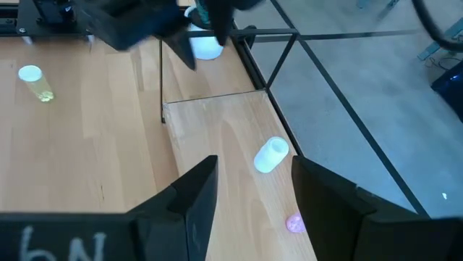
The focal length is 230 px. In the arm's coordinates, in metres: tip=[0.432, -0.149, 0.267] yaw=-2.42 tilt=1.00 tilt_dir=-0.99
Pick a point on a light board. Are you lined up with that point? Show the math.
Light board: pixel (216, 130)
Going straight down, the gripper lands at: (195, 253)
Offset right in the picture ≈ 0.013 m
Offset up in the picture ≈ 0.174 m
Picture right, in the arm's axes = (cos(yaw), sin(yaw)) = (cos(-2.42), sin(-2.42)) = (-0.751, -0.661)
Picture up, in the arm's axes = (-sin(yaw), cos(yaw)) = (0.661, -0.751)
Move = offset right × picture right + offset up × picture up = 0.013 × (-0.751, -0.661) + 0.174 × (0.661, -0.751) = (0.105, -0.139) m
Target = tip + move = (0.432, -0.149) + (0.105, -0.139) = (0.537, -0.288) m
Length of the move = √(0.105² + (-0.139)²) = 0.174 m
Lined up (within 0.02 m)? 0.174 ≥ 0.02, so no
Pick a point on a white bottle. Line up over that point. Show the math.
White bottle: pixel (271, 154)
Going straight down, the gripper lands at: (195, 253)
Offset right in the picture ≈ 0.085 m
Offset up in the picture ≈ 0.115 m
Picture right, in the arm's axes = (cos(yaw), sin(yaw)) = (cos(-2.42), sin(-2.42)) = (-0.751, -0.661)
Picture up, in the arm's axes = (-sin(yaw), cos(yaw)) = (0.661, -0.751)
Move = offset right × picture right + offset up × picture up = 0.085 × (-0.751, -0.661) + 0.115 × (0.661, -0.751) = (0.012, -0.143) m
Target = tip + move = (0.432, -0.149) + (0.012, -0.143) = (0.444, -0.292) m
Length of the move = √(0.012² + (-0.143)²) = 0.144 m
Already lined up (within 0.02 m)? 0.144 ≥ 0.02, so no
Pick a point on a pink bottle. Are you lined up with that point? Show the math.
Pink bottle: pixel (294, 222)
Going straight down, the gripper lands at: (195, 253)
Offset right in the picture ≈ 0.126 m
Offset up in the picture ≈ 0.034 m
Picture right, in the arm's axes = (cos(yaw), sin(yaw)) = (cos(-2.42), sin(-2.42)) = (-0.751, -0.661)
Picture up, in the arm's axes = (-sin(yaw), cos(yaw)) = (0.661, -0.751)
Move = offset right × picture right + offset up × picture up = 0.126 × (-0.751, -0.661) + 0.034 × (0.661, -0.751) = (-0.072, -0.109) m
Target = tip + move = (0.432, -0.149) + (-0.072, -0.109) = (0.360, -0.258) m
Length of the move = √((-0.072)² + (-0.109)²) = 0.131 m
Lined up (within 0.02 m)? 0.131 ≥ 0.02, so no
